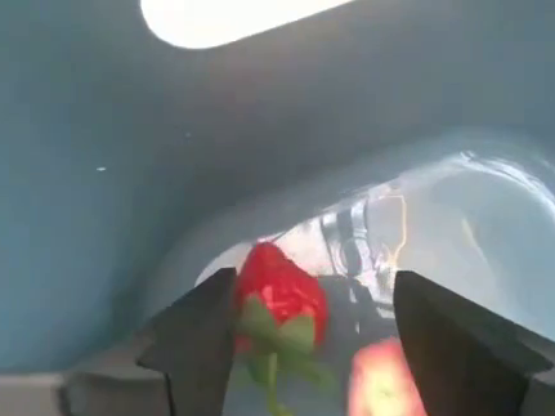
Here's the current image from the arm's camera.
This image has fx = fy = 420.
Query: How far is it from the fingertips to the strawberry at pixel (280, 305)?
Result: Roughly 0.011 meters
